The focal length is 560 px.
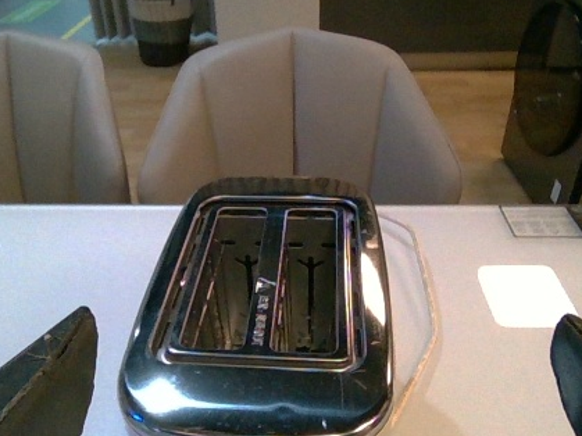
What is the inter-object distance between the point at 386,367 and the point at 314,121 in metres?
0.67

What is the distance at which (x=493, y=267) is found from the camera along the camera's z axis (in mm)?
668

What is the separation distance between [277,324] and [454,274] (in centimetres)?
38.1

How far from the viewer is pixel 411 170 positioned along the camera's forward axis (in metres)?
0.87

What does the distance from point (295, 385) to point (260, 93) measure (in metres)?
0.69

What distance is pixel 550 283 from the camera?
0.64 metres

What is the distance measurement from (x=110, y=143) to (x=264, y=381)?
2.242 feet

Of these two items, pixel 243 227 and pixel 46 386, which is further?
pixel 243 227

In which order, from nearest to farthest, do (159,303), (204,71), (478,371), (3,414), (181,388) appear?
(3,414) → (181,388) → (159,303) → (478,371) → (204,71)

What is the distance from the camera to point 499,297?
622 millimetres

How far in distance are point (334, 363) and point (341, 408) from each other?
2.9 cm

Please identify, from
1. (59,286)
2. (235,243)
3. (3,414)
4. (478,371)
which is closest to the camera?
(3,414)

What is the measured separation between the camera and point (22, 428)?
0.07 meters

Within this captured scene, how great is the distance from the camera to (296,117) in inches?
36.72

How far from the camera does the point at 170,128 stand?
0.84m

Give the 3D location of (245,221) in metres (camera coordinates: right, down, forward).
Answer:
(-0.035, 0.003, 0.421)

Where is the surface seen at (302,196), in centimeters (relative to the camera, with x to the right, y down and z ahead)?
(0.8, -1.7, 43.4)

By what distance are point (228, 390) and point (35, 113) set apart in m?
0.82

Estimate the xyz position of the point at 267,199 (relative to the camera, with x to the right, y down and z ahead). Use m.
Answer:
(-0.019, -0.015, 0.433)

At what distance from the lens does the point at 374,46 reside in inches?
35.53

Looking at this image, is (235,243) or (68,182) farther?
(68,182)

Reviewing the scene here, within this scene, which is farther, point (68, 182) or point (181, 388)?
point (68, 182)

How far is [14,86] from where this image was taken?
0.94 metres
